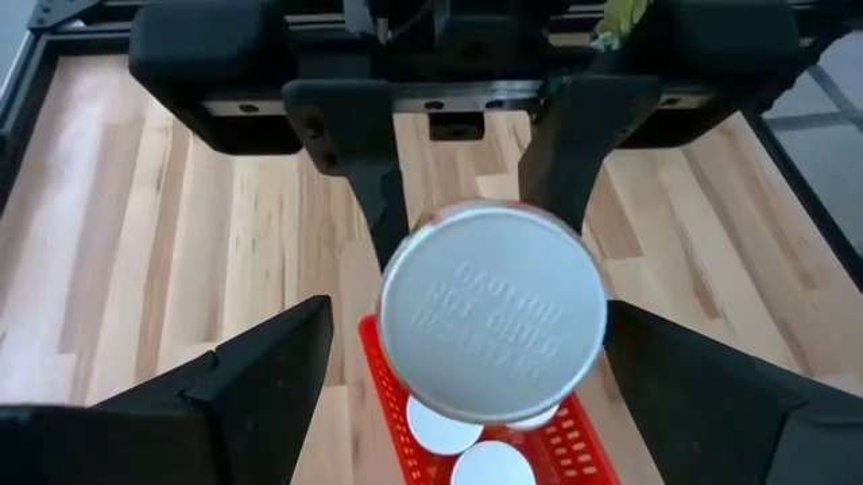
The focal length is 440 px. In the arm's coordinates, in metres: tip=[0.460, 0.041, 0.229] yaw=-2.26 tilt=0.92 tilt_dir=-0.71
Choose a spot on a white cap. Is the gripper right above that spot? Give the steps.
White cap: pixel (492, 464)
Going straight down, the gripper lands at: (474, 322)
Offset right in the image: about 0.026 m
Offset up in the image: about -0.015 m
Image right, in the arm's axes = (cos(yaw), sin(yaw)) = (cos(-2.26), sin(-2.26)) = (-0.636, -0.772)
Image up, in the arm's axes = (-sin(yaw), cos(yaw)) = (0.772, -0.636)
Move = offset right * image right + offset up * image up = 0.026 * (-0.636, -0.772) + (-0.015) * (0.772, -0.636) = (-0.028, -0.011) m
Target = tip + move = (0.460, 0.041) + (-0.028, -0.011) = (0.432, 0.030) m
Distance to move = sqrt((-0.028)^2 + (-0.011)^2) = 0.030 m
Lined up (within 0.02 m)? 0.030 >= 0.02, so no
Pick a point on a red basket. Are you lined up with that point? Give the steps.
Red basket: pixel (561, 449)
Going straight down, the gripper lands at: (474, 322)
Offset right in the image: about 0.077 m
Offset up in the image: about -0.001 m
Image right, in the arm's axes = (cos(yaw), sin(yaw)) = (cos(-2.26), sin(-2.26)) = (-0.636, -0.772)
Image up, in the arm's axes = (-sin(yaw), cos(yaw)) = (0.772, -0.636)
Move = offset right * image right + offset up * image up = 0.077 * (-0.636, -0.772) + (-0.001) * (0.772, -0.636) = (-0.050, -0.059) m
Target = tip + move = (0.460, 0.041) + (-0.050, -0.059) = (0.410, -0.018) m
Distance to move = sqrt((-0.050)^2 + (-0.059)^2) = 0.077 m
Lined up (within 0.02 m)? 0.077 >= 0.02, so no
